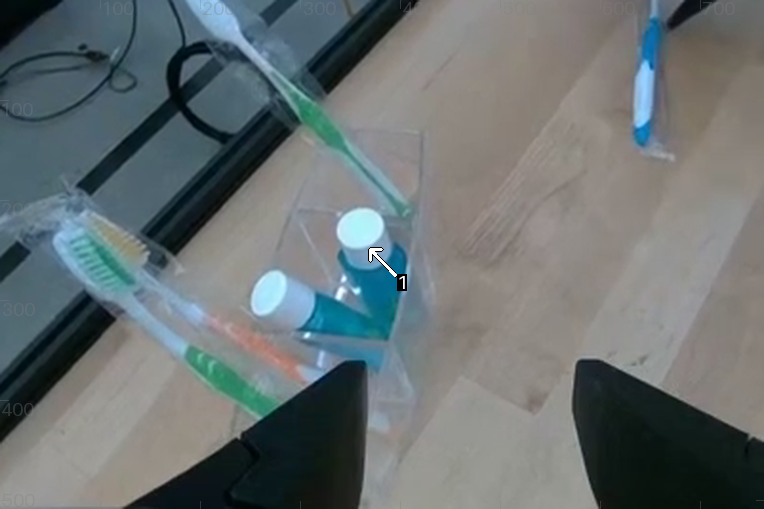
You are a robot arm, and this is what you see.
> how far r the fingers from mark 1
17.5 cm.
